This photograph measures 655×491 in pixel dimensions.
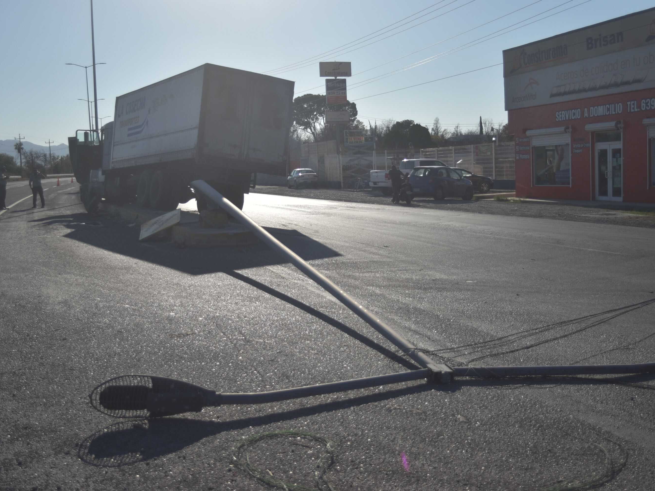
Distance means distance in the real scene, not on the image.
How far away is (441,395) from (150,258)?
7.22 m

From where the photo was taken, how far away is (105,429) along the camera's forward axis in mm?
3694

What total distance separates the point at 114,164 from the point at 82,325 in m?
16.5

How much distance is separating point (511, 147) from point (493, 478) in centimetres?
3850

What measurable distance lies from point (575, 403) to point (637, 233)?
11.4 meters

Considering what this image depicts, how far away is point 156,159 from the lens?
1777 centimetres

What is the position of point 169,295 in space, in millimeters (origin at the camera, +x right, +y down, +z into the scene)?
(-1837, 577, 7469)

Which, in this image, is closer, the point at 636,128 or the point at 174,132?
the point at 174,132

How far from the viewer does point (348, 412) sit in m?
3.90

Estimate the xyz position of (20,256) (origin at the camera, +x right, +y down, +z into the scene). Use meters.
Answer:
(-5.21, 0.19, 10.98)

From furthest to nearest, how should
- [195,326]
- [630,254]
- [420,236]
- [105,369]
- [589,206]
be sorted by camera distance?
[589,206] → [420,236] → [630,254] → [195,326] → [105,369]

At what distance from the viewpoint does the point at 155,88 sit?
1804 centimetres

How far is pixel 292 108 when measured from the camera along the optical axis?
16.5 m

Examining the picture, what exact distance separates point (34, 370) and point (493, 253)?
7866 mm

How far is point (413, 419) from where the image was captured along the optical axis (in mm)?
3787

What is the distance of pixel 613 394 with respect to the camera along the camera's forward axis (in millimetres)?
4184

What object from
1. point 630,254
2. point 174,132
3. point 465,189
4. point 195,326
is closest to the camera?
point 195,326

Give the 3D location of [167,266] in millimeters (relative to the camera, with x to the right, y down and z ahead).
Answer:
(-2374, 315, 9549)

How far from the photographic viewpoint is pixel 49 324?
6.12 metres

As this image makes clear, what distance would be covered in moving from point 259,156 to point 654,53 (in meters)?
16.2

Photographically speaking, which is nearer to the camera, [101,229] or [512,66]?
[101,229]

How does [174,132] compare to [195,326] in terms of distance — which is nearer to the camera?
[195,326]

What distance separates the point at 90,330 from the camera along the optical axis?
5.90 m
